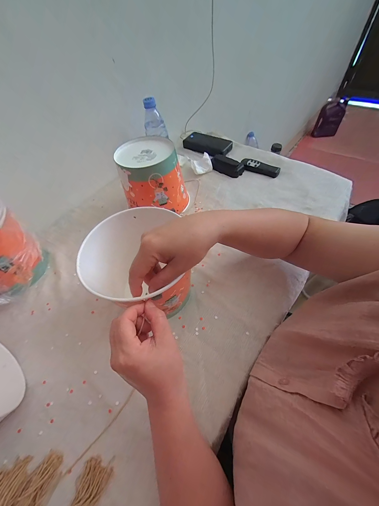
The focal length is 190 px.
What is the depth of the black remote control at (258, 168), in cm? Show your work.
Edge pixels: (240, 161), (279, 173)
Physical size across the view ≈ 11.4 cm
Size in the image = √((279 − 240)² + (173 − 161)²) = 41 px
Distance from the camera = focal length × physical size ÷ size in the image = 190 × 11.4 ÷ 41 = 52.8 cm
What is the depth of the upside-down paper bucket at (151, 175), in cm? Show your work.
Edge pixels: (156, 136), (178, 214)
Physical size across the view ≈ 19.4 cm
Size in the image = √((178 − 156)² + (214 − 136)²) = 81 px
Distance from the camera = focal length × physical size ÷ size in the image = 190 × 19.4 ÷ 81 = 45.5 cm
